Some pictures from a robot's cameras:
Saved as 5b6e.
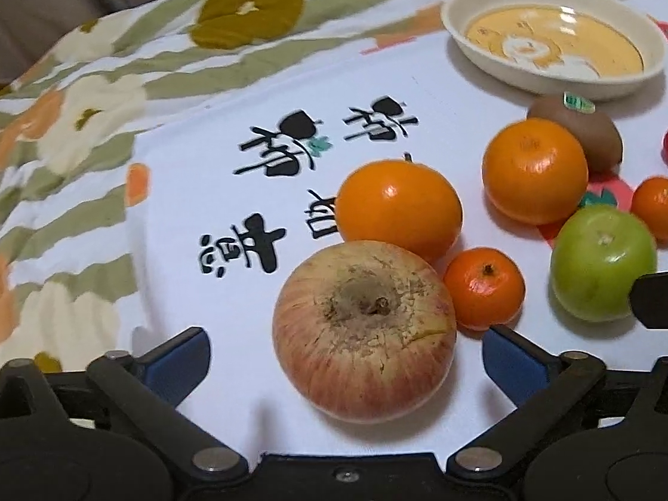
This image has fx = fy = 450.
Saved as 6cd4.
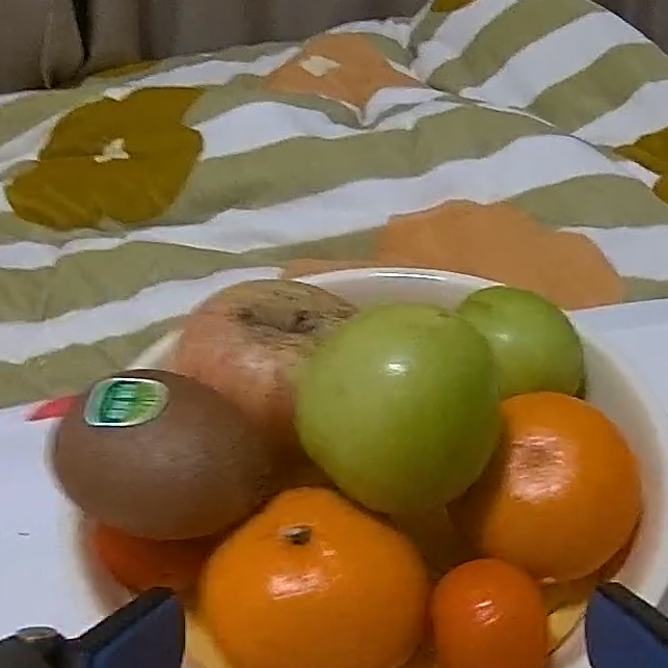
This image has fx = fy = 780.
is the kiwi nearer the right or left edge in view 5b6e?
Right

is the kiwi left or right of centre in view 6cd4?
Left

